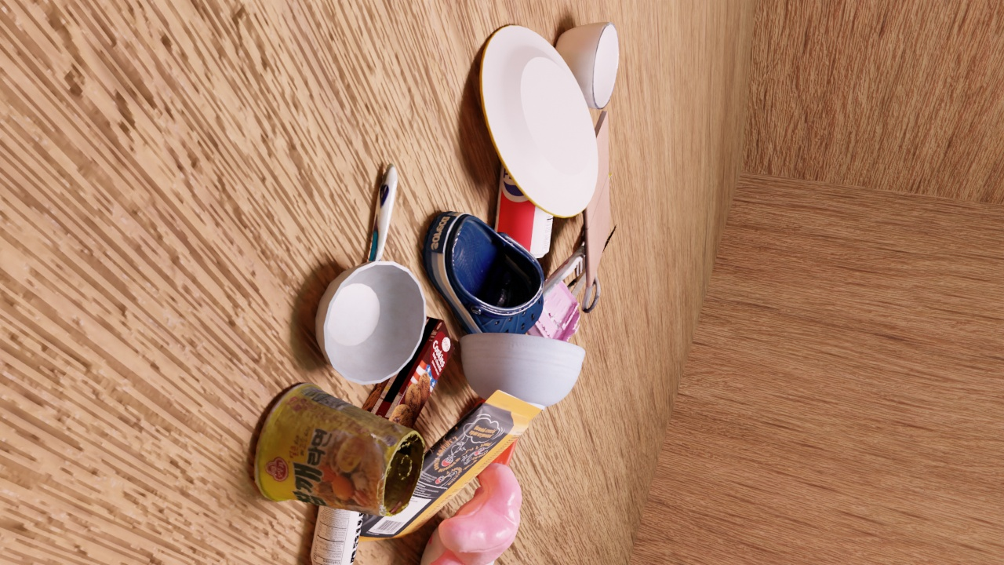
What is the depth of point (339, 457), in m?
0.531
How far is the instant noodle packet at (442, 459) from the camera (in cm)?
75.7
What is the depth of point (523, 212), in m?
0.850
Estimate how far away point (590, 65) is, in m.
0.958
